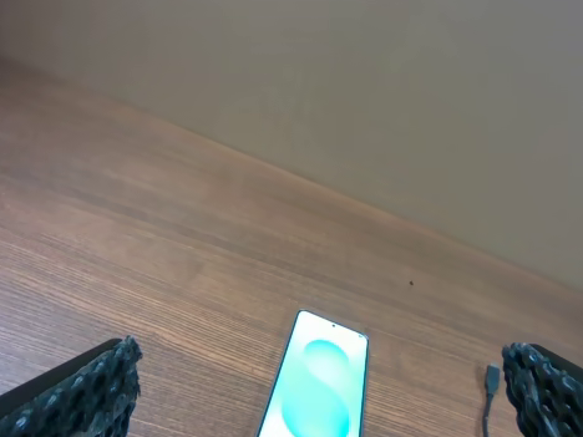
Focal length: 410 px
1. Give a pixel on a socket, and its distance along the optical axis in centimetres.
The camera can't see the socket from here.
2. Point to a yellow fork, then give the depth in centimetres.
I can't spot any yellow fork.
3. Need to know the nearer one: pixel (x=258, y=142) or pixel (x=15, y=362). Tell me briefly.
Looks like pixel (x=15, y=362).
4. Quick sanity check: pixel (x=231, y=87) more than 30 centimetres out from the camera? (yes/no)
yes
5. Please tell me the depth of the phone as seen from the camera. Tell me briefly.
About 30.5 centimetres from the camera.
